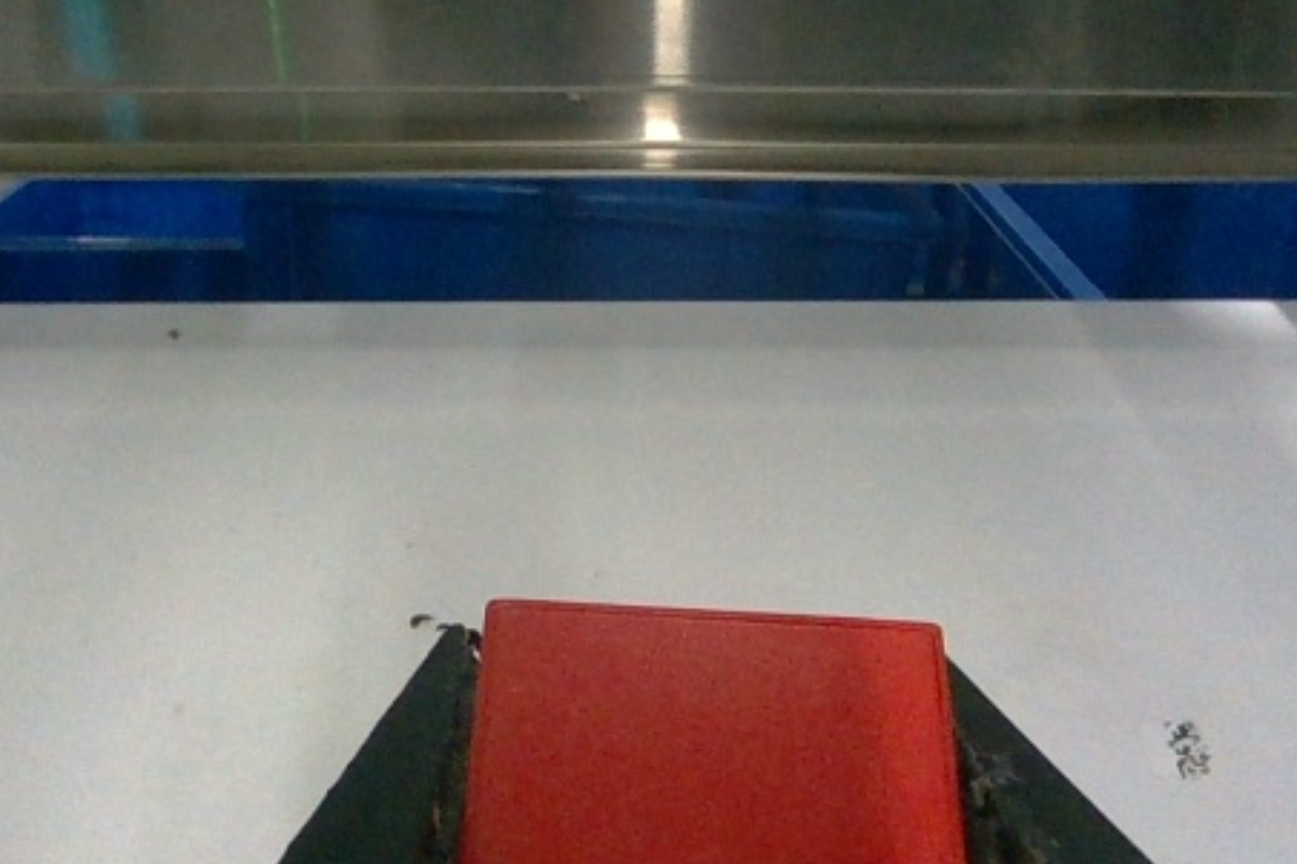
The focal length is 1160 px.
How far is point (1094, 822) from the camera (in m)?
0.074
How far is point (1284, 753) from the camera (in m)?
0.321
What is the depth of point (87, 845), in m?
0.300
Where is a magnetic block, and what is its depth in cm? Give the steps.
Pixel: (707, 833)
Endpoints: (460, 838), (962, 838)
Apparent size = 962 - 460 = 502 px
Real size ≈ 3.2 cm
Depth = focal length * real size / apparent size = 1160 * 3.2 / 502 = 7.4 cm
